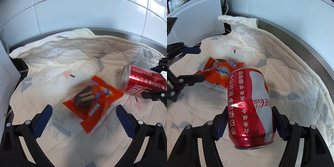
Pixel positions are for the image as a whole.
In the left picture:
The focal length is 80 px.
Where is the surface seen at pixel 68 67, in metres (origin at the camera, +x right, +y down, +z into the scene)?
(-0.043, -0.044, 0.220)

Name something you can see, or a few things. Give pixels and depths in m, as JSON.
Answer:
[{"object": "orange snack wrapper", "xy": [93, 101], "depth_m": 0.134}, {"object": "can", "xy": [145, 81], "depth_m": 0.119}]

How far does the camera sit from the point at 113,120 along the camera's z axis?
147 millimetres

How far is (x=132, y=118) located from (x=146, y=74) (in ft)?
0.342

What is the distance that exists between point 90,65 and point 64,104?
133mm

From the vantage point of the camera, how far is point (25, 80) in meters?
0.181

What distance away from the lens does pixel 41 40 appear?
0.134 meters

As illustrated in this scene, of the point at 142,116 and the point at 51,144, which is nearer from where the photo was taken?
the point at 51,144

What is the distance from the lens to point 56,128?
0.140 metres

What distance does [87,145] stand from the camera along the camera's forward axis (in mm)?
119

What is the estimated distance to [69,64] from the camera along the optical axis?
226 mm

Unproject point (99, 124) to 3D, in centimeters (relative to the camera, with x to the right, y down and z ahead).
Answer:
(3.2, 8.4, 14.5)

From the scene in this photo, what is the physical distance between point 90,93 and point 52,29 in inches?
8.22

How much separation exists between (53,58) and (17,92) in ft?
0.458

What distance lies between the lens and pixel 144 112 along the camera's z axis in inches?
5.75

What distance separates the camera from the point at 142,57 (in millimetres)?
205

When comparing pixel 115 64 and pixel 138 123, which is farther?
pixel 115 64

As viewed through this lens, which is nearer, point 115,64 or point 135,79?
point 135,79
